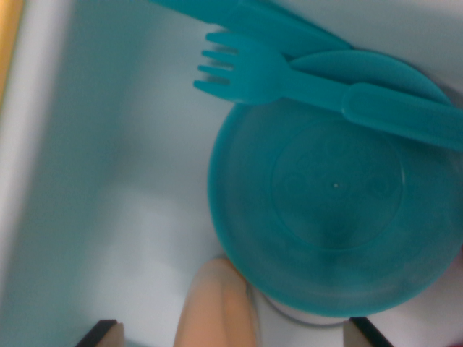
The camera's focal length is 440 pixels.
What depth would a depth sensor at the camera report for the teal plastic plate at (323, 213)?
17.5cm
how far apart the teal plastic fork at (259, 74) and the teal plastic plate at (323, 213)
6.0cm
